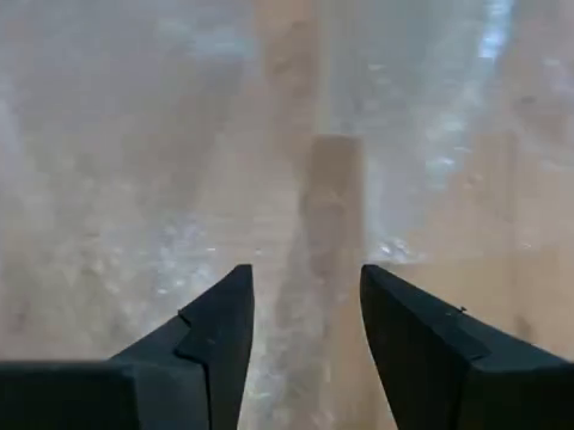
Seen from the camera, the surface at x=380, y=404 lies at a depth of 20.7 centimetres.
Taking depth into account, the surface at x=276, y=256 and the surface at x=427, y=69 are 19.4 centimetres apart.
The surface at x=170, y=208 is at a depth of 25.1 centimetres.
The picture puts the surface at x=447, y=136 at a depth of 28.0 centimetres.
